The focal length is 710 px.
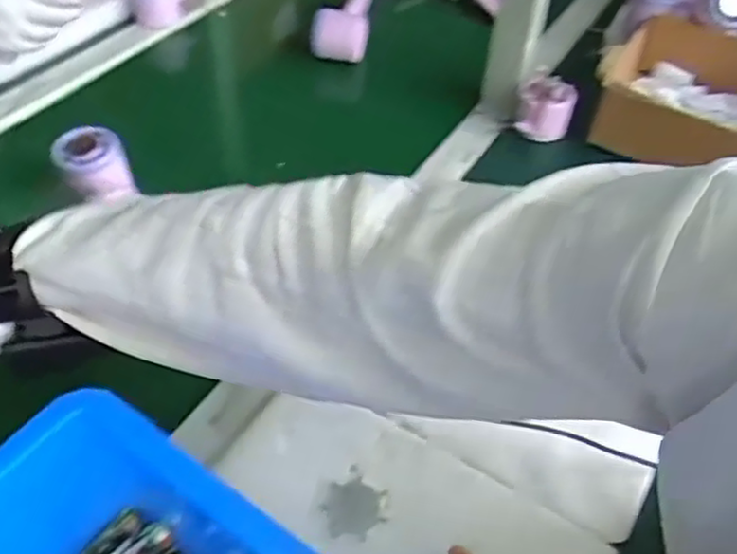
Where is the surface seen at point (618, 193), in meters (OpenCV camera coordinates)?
(0.104, -0.035, 0.297)

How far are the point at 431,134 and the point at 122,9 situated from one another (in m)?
0.41

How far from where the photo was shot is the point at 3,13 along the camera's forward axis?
2.157 ft

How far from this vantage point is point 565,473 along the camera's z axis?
48.1cm

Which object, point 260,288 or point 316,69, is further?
point 316,69

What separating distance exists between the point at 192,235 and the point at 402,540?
0.23 metres

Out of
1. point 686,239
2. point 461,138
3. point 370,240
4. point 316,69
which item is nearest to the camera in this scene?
point 686,239

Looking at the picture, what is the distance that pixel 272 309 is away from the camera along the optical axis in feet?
1.25

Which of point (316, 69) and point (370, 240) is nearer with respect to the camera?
point (370, 240)

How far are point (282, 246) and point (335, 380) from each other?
0.09m

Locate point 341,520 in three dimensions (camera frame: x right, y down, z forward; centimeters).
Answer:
(-1.7, 15.4, 45.0)

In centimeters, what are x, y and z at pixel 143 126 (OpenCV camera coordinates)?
(-28.1, -18.7, 88.6)

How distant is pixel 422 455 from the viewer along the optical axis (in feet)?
1.57

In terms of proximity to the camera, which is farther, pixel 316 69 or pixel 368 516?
pixel 316 69

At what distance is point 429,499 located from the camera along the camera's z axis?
1.514 ft

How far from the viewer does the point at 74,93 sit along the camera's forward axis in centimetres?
82.1

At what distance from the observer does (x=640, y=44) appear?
78.1cm

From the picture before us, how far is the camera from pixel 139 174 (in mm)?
905

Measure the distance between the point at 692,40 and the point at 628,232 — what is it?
2.057ft

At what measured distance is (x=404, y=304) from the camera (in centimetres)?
34.0

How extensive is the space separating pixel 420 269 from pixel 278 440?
0.699ft

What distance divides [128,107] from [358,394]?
24.32 inches

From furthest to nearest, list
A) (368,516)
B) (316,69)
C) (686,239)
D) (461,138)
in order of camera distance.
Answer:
(316,69) → (461,138) → (368,516) → (686,239)
